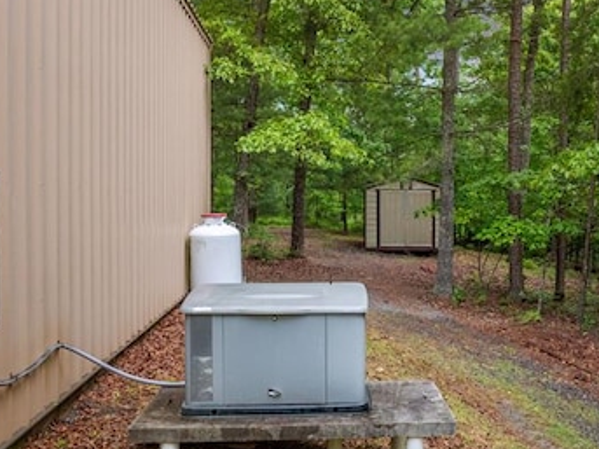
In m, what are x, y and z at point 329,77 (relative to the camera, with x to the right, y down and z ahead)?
(0.55, -2.64, 12.68)

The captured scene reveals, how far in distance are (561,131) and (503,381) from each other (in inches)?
234

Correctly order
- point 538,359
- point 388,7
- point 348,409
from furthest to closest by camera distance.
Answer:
point 388,7, point 538,359, point 348,409

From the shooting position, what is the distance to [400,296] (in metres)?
12.0

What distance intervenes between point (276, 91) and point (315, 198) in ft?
41.7

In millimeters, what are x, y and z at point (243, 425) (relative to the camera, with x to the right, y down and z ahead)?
(-254, 938, 3327)

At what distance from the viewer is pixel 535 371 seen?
312 inches

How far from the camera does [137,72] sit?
5869 mm

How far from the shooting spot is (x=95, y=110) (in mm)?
4698

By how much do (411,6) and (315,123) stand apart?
347 cm

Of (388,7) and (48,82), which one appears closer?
(48,82)

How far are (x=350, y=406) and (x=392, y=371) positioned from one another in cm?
266

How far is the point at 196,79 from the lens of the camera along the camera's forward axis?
916 cm

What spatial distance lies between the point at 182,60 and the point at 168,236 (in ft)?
6.69

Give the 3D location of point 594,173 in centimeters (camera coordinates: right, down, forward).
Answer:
(417, -72, 948)

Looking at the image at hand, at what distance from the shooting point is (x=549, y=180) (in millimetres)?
10160

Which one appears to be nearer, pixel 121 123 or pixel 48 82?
pixel 48 82

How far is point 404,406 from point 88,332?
204cm

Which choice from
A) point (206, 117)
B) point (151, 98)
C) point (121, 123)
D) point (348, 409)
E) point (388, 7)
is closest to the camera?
point (348, 409)

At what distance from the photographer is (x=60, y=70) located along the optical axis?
4049 mm

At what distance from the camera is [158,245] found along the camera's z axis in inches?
268

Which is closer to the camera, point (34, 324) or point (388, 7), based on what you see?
point (34, 324)

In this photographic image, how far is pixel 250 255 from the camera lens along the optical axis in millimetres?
16031
